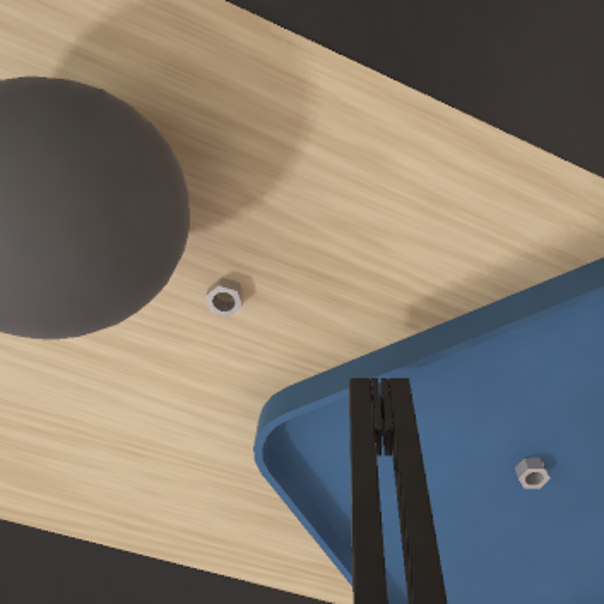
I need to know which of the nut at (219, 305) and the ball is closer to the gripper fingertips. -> The nut.
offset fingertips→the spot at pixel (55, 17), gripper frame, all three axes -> 7.7 cm left, then 9.4 cm up, then 2.2 cm forward.
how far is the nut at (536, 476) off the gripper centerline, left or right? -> 5.8 cm right.
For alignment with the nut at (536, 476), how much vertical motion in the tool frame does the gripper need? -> 5.5 cm down.
